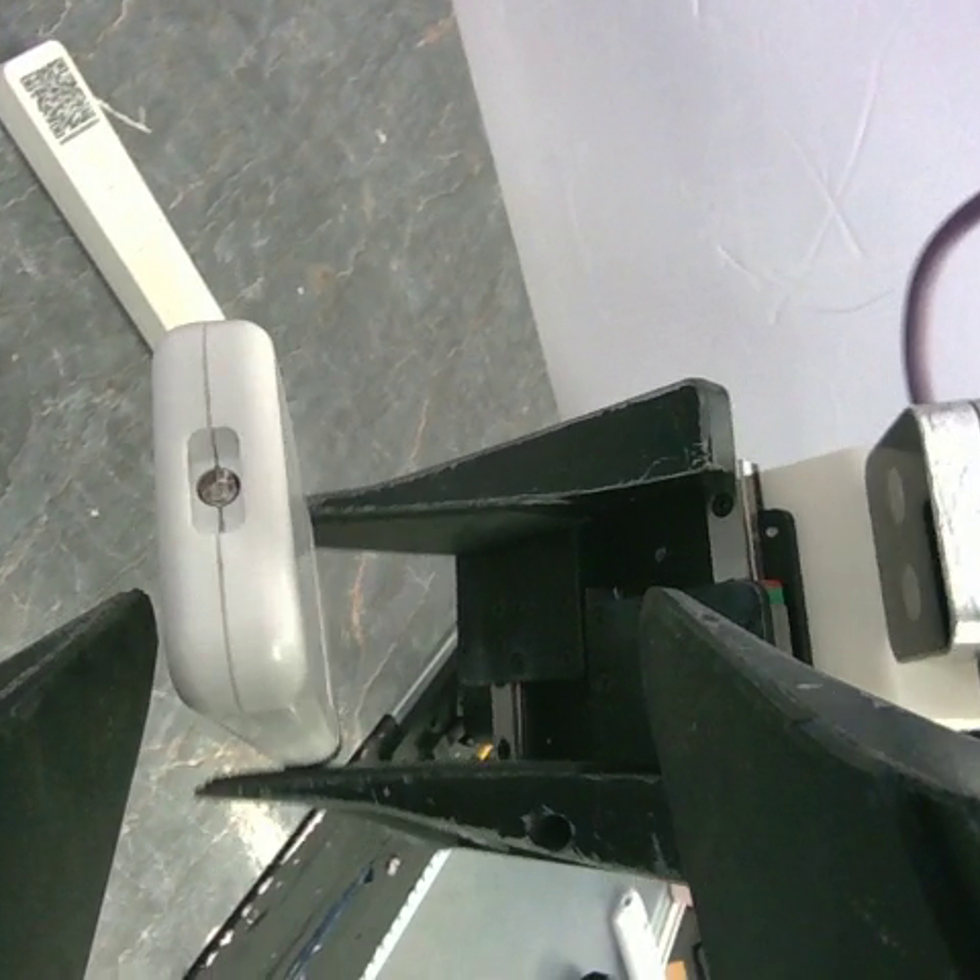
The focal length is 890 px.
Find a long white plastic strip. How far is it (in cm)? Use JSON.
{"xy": [39, 96], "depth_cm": 35.5}
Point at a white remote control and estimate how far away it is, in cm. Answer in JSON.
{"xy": [243, 631], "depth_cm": 12.5}
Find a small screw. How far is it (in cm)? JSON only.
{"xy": [221, 484], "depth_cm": 12.8}
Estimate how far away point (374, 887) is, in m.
0.557
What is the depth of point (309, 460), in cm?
51.7
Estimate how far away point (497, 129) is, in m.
0.709
